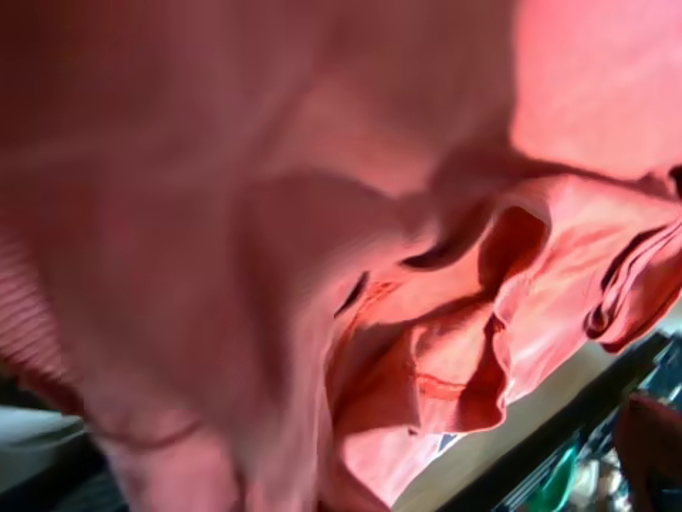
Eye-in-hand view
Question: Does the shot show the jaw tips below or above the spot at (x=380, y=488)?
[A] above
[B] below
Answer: A

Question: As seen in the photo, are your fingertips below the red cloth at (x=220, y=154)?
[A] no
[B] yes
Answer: B

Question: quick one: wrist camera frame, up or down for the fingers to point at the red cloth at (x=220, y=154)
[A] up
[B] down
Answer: A

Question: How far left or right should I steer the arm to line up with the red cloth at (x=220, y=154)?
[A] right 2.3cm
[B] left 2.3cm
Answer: B

